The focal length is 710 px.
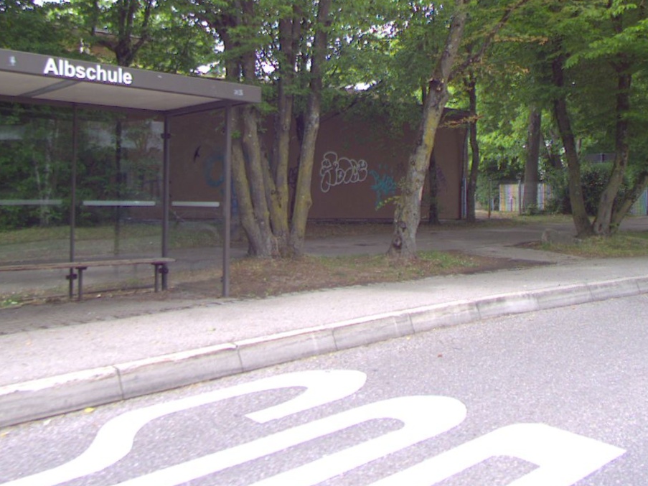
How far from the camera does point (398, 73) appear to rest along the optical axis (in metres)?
16.4

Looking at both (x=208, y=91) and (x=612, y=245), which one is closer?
(x=208, y=91)

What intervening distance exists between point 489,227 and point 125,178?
32.7ft

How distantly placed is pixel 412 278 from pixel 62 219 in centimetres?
863

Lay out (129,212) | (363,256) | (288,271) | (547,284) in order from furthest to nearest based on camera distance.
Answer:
1. (129,212)
2. (363,256)
3. (288,271)
4. (547,284)

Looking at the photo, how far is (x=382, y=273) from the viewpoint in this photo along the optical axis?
9.99 meters

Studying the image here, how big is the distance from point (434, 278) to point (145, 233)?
24.3 ft

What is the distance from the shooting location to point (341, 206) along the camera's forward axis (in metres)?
22.2

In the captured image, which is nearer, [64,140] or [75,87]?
[75,87]

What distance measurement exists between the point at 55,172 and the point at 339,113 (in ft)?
23.9

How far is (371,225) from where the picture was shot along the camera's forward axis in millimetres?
19320

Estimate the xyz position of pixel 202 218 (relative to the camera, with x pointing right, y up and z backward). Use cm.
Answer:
(-318, 60, -1838)

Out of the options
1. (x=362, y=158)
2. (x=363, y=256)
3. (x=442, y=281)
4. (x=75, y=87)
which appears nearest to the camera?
(x=75, y=87)

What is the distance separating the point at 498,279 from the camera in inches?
355

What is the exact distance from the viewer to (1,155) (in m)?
13.1

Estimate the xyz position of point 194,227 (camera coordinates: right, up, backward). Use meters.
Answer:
(-2.92, 0.32, -15.91)

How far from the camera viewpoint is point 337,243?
14.8m

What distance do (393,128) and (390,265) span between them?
9049mm

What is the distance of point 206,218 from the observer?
60.3ft

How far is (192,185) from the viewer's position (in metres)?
18.9

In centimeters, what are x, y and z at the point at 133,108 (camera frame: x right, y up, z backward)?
(-240, 163, -874)

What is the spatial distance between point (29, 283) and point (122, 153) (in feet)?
21.7

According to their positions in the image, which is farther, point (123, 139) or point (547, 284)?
point (123, 139)
